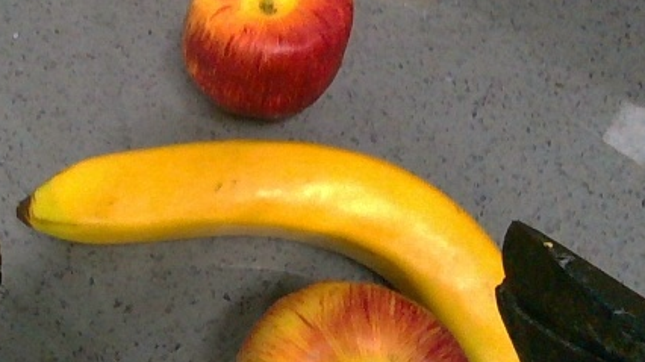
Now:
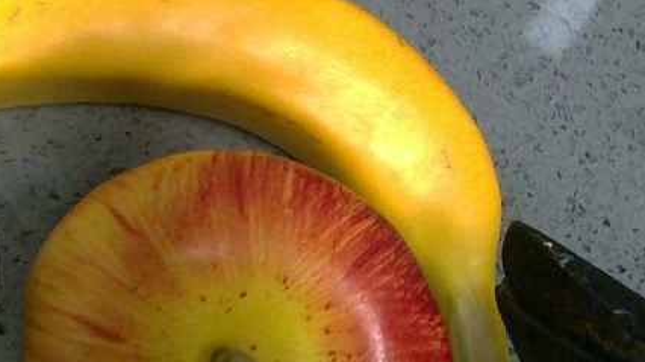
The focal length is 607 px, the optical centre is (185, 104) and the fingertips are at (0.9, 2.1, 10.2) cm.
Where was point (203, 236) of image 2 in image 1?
[348, 332]
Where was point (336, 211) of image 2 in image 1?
[419, 322]
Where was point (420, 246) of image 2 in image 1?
[470, 345]
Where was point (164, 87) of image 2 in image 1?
[304, 232]
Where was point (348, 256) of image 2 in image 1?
[426, 347]
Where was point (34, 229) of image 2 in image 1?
[215, 319]
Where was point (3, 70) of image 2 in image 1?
[210, 221]
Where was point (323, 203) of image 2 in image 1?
[411, 317]
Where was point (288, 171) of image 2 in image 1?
[391, 298]
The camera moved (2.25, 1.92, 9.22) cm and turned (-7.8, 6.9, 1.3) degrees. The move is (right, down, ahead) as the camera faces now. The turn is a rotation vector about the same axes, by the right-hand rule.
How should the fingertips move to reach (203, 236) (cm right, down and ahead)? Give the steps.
Same point in image 1: (348, 332)
Lens distortion: small
Without the rotation = (348, 332) rotated by (7.8, -6.9, -1.3) degrees = (271, 235)
Disparity in x = 271 - 203 = 68 px
Pixels from centre = 271 - 185 = 86 px
Depth = (focal length × move right - pixels from centre × move ahead) / disparity = (607 × 2.25 - 86 × 9.22) / 68 = (1365.75 - 792.92) / 68 = 572.83 / 68 = 8.4 cm
Right of the camera = (x - centre x) × depth / focal length = (203 - 185) × 8.4 / 607 = 0.2 cm
Down from the camera = (y - centre y) × depth / focal length = (236 - 104) × 8.4 / 607 = 1.8 cm
Offset = (right, down, depth) - fingertips = (0.2, 1.8, 8.4) - (0.9, 2.1, 10.2) = (-0.7, -0.3, -1.8) cm
Between the fingers? maybe
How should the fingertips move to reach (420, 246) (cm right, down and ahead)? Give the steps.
Same point in image 1: (470, 345)
Lens distortion: too large to triangulate
Depth by eye ≈ 12.3 cm
Right of the camera = (x - centre x) × depth / focal length = (420 - 185) × 12.3 / 607 = 4.8 cm
Down from the camera = (y - centre y) × depth / focal length = (246 - 104) × 12.3 / 607 = 2.9 cm
Offset = (right, down, depth) - fingertips = (4.8, 2.9, 12.3) - (0.9, 2.1, 10.2) = (3.9, 0.8, 2.1) cm
Between the fingers? maybe
